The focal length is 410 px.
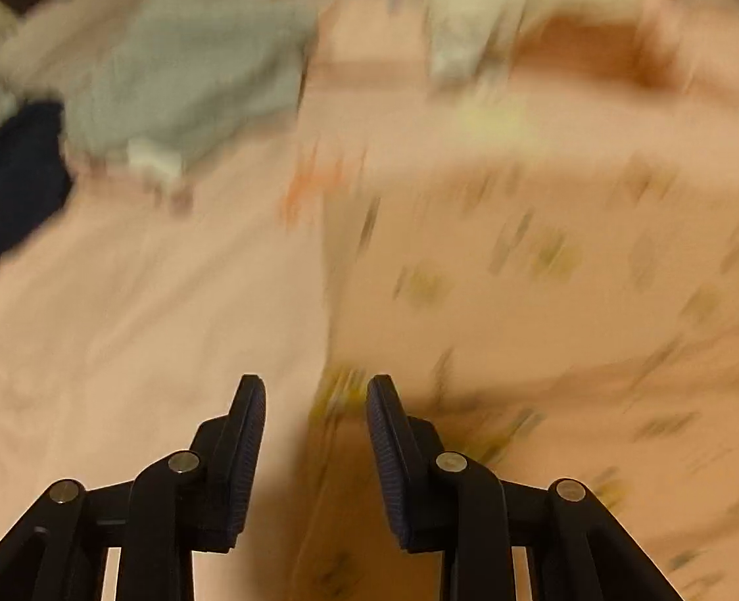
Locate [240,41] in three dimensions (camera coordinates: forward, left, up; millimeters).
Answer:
(357, 133, 283)

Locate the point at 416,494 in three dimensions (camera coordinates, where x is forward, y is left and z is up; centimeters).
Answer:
(7.5, -1.0, -3.9)

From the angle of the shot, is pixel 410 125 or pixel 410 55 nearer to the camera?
pixel 410 125

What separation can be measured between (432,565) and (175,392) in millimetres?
171

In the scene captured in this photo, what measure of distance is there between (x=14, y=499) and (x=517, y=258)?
38.3 cm

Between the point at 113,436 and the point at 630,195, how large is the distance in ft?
1.309

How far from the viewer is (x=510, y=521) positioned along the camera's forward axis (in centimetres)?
6.8

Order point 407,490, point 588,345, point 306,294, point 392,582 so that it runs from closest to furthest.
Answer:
1. point 407,490
2. point 392,582
3. point 588,345
4. point 306,294

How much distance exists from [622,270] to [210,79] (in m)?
0.402

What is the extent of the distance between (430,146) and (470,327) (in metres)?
0.162

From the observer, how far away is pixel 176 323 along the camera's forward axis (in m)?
0.242

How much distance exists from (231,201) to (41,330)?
20.0cm

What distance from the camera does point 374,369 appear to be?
21.4 cm

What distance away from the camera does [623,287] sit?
22.0 centimetres

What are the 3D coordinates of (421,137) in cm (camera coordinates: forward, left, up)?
(31.0, -4.5, 13.2)

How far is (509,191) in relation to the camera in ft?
0.897

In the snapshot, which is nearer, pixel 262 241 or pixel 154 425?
pixel 154 425

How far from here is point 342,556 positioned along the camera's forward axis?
0.526 feet

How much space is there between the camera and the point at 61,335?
0.816 ft

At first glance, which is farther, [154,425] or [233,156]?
[233,156]

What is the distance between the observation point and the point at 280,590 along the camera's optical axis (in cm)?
15.3

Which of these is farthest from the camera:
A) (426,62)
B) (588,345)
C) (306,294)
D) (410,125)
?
(426,62)

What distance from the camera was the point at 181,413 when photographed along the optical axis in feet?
0.682
